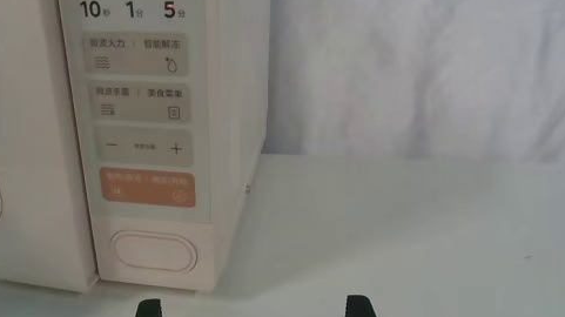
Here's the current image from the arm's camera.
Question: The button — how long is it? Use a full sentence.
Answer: Judging from the image, the button is about 5.6 cm long.

